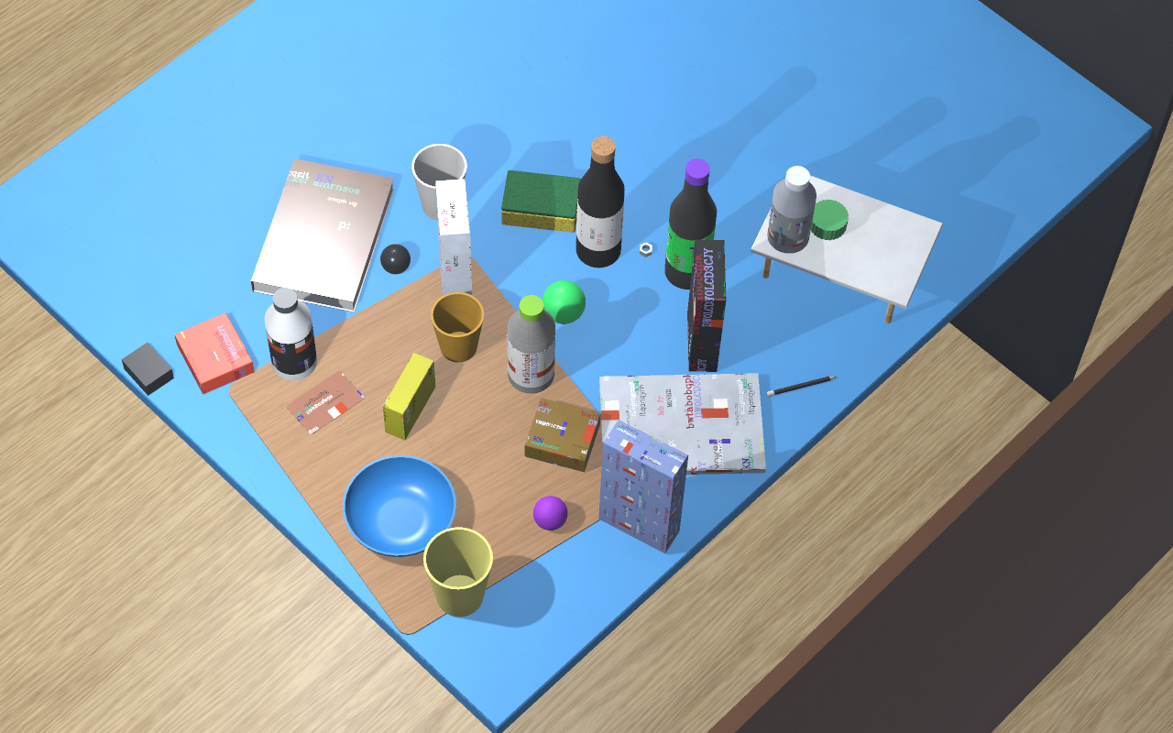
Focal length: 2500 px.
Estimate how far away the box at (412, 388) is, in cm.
315.5
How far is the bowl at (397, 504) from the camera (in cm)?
310.2
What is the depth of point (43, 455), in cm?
399.8
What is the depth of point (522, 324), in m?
3.086
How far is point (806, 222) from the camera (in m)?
3.184
